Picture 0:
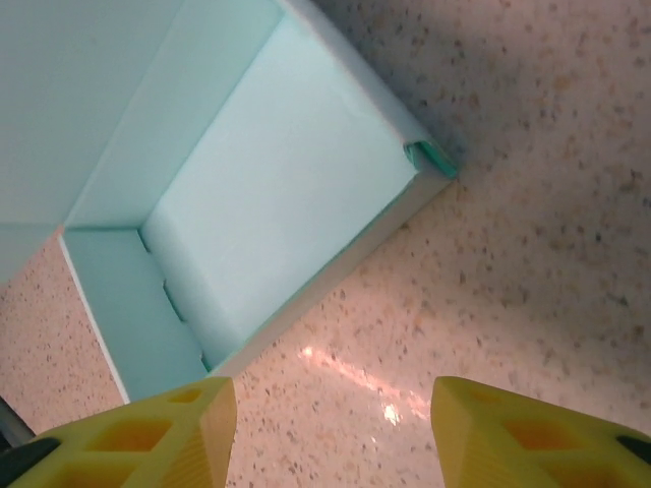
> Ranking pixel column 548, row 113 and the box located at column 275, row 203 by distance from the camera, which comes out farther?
the box located at column 275, row 203
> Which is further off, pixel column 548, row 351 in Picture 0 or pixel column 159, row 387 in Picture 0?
pixel column 159, row 387 in Picture 0
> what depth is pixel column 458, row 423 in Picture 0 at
0.077 meters
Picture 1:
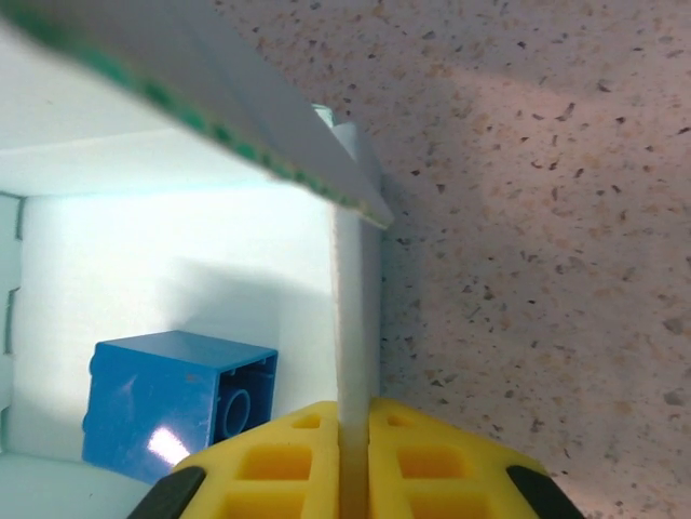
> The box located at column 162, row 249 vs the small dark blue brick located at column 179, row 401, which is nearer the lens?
the small dark blue brick
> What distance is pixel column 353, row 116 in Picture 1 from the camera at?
0.128 meters
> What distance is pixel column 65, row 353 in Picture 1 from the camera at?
0.152 meters
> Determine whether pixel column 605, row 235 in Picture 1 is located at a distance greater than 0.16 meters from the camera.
no
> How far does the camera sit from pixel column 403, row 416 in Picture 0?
0.143 meters
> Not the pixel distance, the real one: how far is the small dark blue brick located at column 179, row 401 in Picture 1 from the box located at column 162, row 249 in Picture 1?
0.059 meters
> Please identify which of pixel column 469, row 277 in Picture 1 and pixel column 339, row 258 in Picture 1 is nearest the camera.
pixel column 339, row 258 in Picture 1
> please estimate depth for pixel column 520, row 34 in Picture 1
0.115 meters
